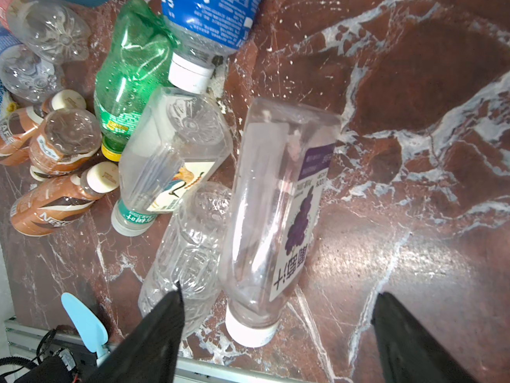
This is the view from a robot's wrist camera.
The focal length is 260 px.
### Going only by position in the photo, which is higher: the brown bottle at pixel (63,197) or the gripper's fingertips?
The brown bottle at pixel (63,197).

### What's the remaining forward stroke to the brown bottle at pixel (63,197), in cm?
About 19.5 cm.

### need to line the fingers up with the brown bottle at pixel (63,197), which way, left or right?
Left.

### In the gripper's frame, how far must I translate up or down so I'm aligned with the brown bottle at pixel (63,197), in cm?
Down: 9.4 cm.

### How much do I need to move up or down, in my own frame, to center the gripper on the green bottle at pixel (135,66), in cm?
Up: 5.2 cm.

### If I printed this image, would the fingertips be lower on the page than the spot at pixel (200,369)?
No.

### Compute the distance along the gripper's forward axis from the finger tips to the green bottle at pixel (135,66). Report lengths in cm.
About 15.0 cm.

